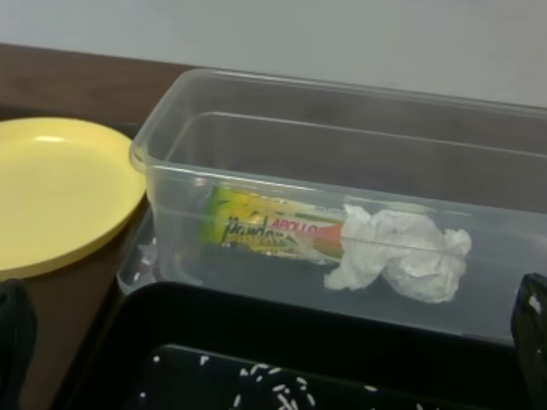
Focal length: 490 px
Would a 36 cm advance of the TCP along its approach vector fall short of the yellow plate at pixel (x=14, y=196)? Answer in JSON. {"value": false}
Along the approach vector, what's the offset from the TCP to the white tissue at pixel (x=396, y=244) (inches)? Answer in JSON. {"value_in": 6}
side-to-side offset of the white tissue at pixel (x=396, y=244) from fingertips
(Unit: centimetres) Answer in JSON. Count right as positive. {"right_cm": 7}
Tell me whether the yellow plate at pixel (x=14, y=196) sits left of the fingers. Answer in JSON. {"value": true}
